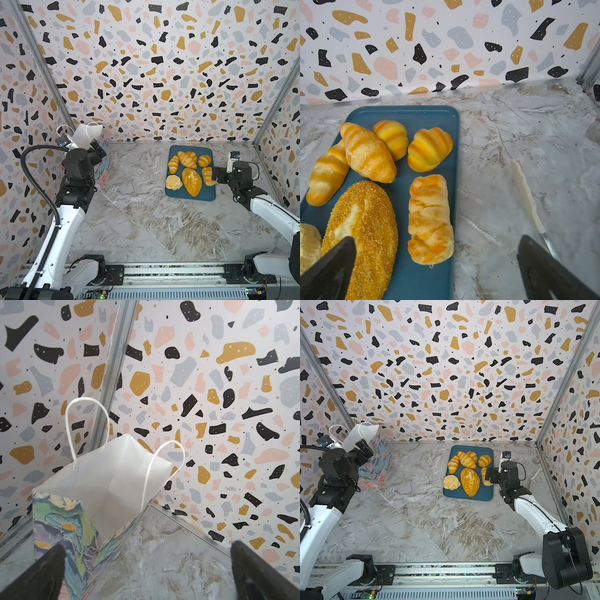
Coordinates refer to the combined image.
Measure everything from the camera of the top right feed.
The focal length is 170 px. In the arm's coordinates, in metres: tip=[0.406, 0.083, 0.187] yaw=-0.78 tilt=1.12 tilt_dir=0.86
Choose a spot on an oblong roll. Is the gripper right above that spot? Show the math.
Oblong roll: at (430, 220)
Where the gripper would land: (451, 268)
Offset right in the picture ≈ -0.022 m
Offset up in the picture ≈ 0.045 m
Picture right, in the arm's axes = (cos(yaw), sin(yaw)) = (cos(-0.78), sin(-0.78)) = (0.711, -0.703)
Picture up, in the arm's axes = (-sin(yaw), cos(yaw)) = (0.703, 0.711)
Move = offset right × picture right + offset up × picture up = -0.022 × (0.711, -0.703) + 0.045 × (0.703, 0.711) = (0.016, 0.047) m
New position = tip + move = (0.406, 0.083) + (0.016, 0.047) = (0.422, 0.130) m
Length of the move = √(0.016² + 0.047²) = 0.050 m
Lined up (within 0.02 m)? 0.050 ≥ 0.02, so no
